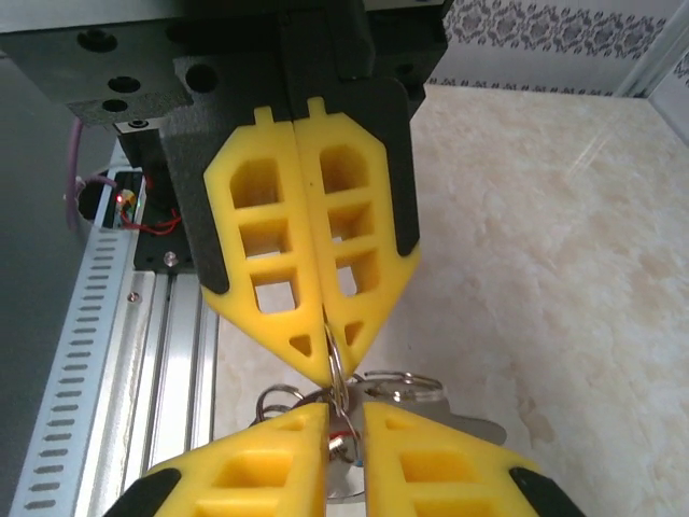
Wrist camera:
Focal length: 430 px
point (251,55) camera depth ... 86mm
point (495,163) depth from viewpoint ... 574mm
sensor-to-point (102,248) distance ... 411mm
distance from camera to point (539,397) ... 387mm
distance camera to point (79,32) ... 78mm
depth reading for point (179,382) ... 350mm
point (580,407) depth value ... 387mm
